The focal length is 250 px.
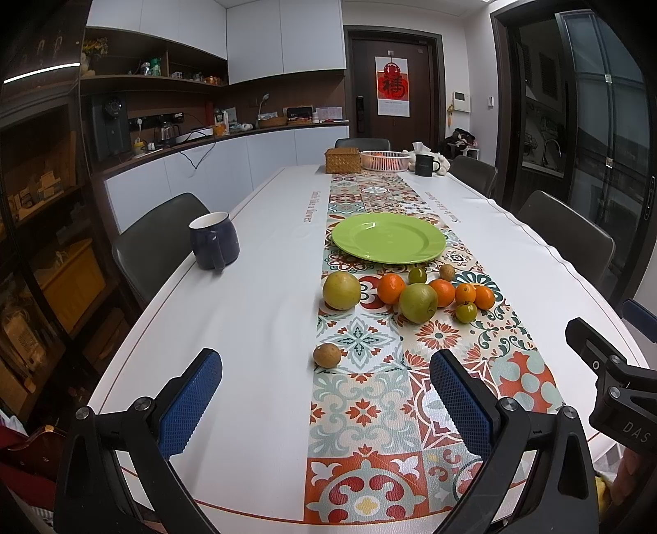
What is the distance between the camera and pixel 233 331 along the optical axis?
30.5cm

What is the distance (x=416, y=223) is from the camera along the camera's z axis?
511 millimetres

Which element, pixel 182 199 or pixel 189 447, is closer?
pixel 189 447

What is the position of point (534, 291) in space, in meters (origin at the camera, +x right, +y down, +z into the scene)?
(0.359, 0.022, 0.325)

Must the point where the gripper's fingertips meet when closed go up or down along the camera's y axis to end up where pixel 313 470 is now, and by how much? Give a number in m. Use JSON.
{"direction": "down", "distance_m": 0.123}

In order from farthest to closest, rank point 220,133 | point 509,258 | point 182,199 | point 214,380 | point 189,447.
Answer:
point 220,133 → point 182,199 → point 509,258 → point 189,447 → point 214,380

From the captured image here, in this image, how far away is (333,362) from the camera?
0.245 metres

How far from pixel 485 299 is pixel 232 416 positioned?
1.103ft

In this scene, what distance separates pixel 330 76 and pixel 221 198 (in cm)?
150.8

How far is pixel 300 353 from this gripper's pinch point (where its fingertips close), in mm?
153

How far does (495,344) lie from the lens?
0.254 m

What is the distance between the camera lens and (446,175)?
1.051 m

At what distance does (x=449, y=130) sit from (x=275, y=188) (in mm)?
2092

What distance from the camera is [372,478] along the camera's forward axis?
15.5cm

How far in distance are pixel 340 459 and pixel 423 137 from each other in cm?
278.4

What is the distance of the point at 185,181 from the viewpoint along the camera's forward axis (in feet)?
3.681

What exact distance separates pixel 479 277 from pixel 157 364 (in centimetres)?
49.8

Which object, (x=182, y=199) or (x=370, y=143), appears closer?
(x=182, y=199)

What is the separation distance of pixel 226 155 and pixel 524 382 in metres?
1.902

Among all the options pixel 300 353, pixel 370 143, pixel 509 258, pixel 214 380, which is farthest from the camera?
pixel 370 143

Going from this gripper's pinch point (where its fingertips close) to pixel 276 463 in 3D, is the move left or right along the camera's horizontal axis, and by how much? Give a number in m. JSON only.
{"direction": "left", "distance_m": 0.041}

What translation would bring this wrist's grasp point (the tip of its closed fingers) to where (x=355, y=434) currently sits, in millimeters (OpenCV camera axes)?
(27, 102, 61)

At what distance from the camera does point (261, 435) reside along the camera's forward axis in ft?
0.632

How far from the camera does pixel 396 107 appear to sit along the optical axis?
6.685 ft

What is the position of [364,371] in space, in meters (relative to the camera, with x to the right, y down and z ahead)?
(0.041, 0.096, 0.248)

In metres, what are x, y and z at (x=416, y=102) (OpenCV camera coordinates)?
(0.923, -1.791, 1.988)

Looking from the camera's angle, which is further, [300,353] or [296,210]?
[296,210]
